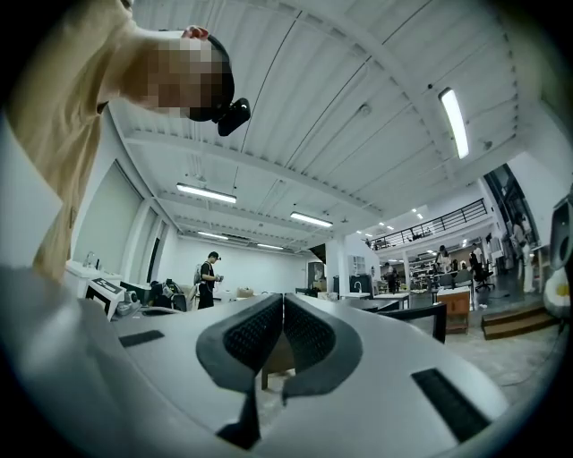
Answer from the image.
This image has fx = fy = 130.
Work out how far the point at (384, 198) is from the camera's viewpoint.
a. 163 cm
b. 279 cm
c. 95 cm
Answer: b. 279 cm
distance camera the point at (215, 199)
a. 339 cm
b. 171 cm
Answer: a. 339 cm
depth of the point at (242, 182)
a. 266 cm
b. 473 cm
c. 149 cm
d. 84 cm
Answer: a. 266 cm
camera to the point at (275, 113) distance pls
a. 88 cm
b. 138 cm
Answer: b. 138 cm
